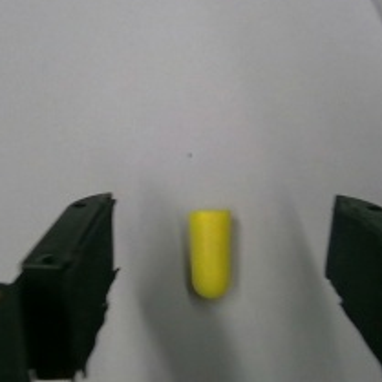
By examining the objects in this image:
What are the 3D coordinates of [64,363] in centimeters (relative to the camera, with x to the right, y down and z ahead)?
(-2.1, 2.9, 6.6)

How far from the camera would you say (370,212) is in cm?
8.1

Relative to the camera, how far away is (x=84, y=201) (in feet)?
0.284

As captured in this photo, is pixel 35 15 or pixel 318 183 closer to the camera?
pixel 318 183

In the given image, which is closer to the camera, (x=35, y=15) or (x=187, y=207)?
(x=187, y=207)

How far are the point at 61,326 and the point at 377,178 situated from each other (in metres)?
0.103

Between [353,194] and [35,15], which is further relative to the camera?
[35,15]

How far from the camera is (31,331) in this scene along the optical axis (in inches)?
2.55

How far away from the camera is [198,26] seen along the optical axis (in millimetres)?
141

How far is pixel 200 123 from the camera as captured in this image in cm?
13.2

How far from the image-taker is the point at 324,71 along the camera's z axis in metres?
0.134

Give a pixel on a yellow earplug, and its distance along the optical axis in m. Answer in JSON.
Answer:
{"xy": [211, 251], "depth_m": 0.111}

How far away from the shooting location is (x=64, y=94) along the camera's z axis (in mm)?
137

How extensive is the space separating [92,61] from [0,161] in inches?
1.85

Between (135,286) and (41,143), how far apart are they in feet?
0.190

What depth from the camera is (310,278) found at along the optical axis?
0.388 ft

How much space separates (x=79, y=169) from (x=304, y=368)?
0.300 ft

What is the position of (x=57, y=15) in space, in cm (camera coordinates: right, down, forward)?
(-4.9, -6.5, 14.5)
